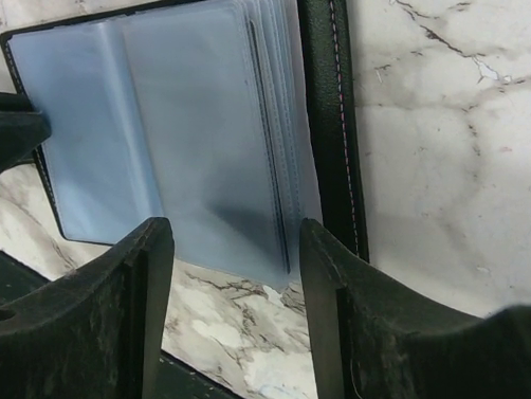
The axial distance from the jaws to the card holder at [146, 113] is 41 millimetres.
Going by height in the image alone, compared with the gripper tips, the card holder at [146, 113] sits higher.
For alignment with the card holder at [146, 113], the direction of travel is left.
